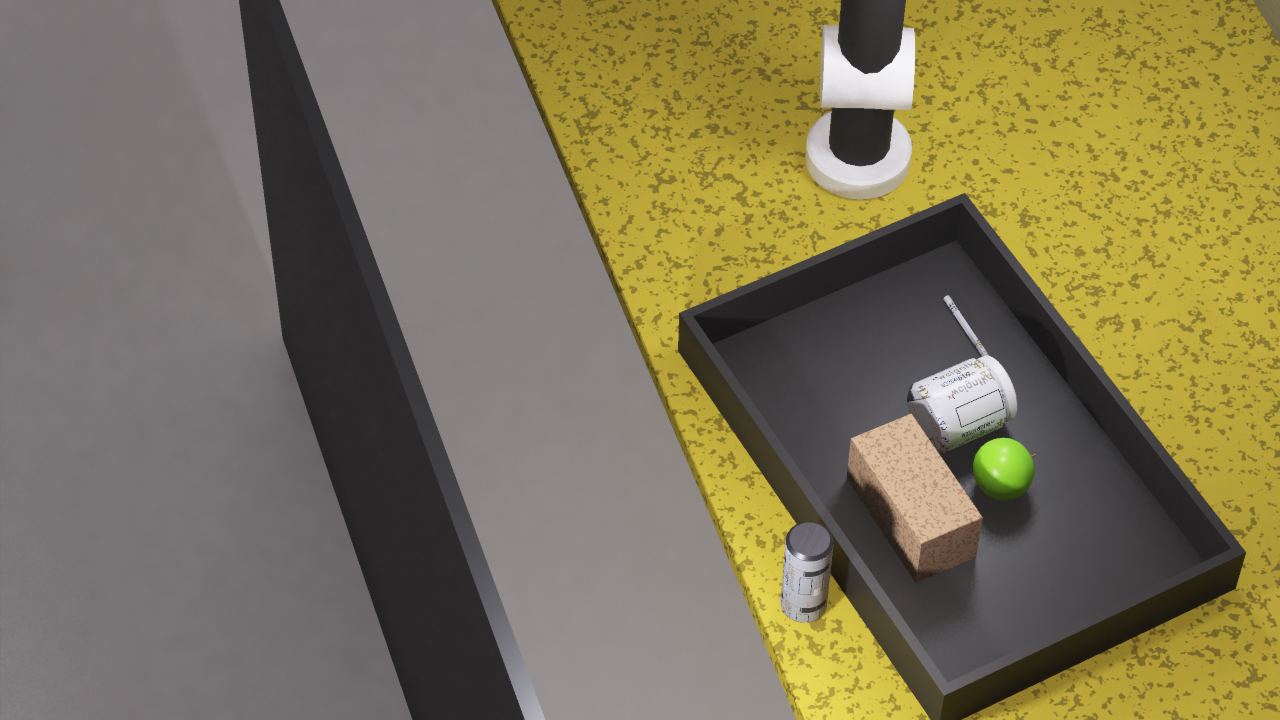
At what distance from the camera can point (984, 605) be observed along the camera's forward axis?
11.895 feet

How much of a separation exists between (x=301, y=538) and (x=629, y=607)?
0.478 m

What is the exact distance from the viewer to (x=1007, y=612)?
3.620m

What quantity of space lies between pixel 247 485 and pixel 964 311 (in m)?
1.195

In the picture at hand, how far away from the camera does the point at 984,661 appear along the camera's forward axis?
358.0cm

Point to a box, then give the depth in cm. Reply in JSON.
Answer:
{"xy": [914, 498], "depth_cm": 361.4}

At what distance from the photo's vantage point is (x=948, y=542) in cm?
360.6

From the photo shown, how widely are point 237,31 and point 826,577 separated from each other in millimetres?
1920

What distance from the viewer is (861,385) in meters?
3.813

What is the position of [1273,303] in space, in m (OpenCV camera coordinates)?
(0.776, -0.069, 3.899)

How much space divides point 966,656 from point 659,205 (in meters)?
0.746

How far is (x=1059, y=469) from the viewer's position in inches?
147.30

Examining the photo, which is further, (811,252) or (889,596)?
(811,252)

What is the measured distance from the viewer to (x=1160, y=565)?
366.1 cm

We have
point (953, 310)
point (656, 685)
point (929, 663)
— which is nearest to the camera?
point (929, 663)

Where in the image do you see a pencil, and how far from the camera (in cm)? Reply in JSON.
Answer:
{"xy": [965, 326], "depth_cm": 385.9}

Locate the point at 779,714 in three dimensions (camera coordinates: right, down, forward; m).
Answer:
(0.190, 0.483, 4.335)

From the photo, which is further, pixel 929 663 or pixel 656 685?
pixel 656 685

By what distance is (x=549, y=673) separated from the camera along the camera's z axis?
4371mm
